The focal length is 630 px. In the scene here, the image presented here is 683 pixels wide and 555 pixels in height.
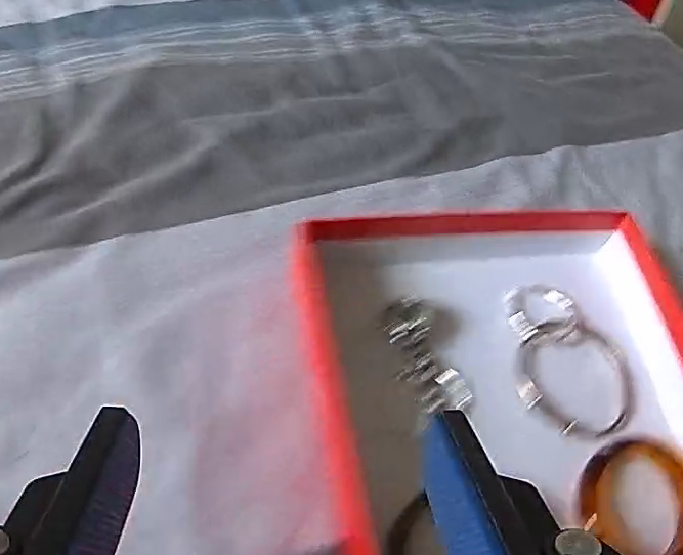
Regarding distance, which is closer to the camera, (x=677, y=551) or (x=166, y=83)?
(x=677, y=551)

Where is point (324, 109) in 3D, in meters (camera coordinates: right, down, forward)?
(-0.011, -0.116, 0.427)

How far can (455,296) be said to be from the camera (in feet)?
1.110

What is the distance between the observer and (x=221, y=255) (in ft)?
1.078

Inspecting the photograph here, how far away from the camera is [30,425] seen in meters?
0.246

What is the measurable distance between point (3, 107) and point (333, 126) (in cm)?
22.6

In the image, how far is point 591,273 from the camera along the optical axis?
37.1cm

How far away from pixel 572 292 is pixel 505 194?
7.9 cm

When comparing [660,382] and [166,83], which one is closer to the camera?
[660,382]

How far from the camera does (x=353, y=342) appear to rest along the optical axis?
0.308 m

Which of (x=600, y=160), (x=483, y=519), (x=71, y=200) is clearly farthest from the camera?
(x=600, y=160)

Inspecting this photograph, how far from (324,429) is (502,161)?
0.766ft

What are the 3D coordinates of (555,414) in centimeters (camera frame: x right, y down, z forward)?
(11.1, 7.0, 30.9)

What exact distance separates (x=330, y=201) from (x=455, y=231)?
0.077 metres

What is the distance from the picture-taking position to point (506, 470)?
0.938 ft

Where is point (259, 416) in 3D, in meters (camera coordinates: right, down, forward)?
(-0.036, 0.062, 0.277)

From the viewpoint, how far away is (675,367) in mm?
321

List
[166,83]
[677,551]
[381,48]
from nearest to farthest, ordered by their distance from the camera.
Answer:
[677,551], [166,83], [381,48]

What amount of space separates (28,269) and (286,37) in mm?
291

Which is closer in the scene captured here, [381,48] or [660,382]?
[660,382]

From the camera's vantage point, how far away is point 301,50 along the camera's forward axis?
471 millimetres

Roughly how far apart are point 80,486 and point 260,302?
0.231 m

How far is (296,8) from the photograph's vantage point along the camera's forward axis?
516mm
